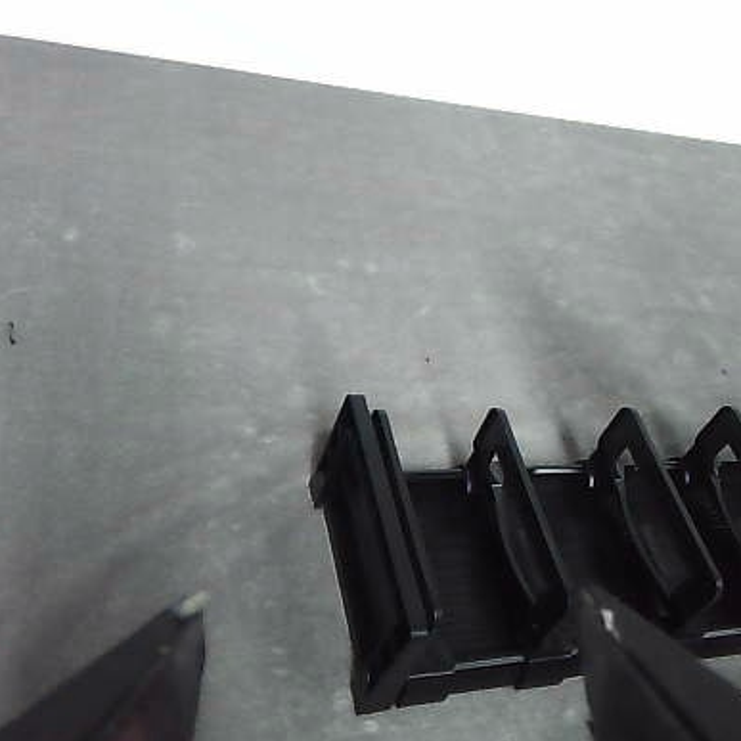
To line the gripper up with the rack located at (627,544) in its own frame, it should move 12 cm right and 16 cm down.
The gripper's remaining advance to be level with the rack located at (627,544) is 31 cm.
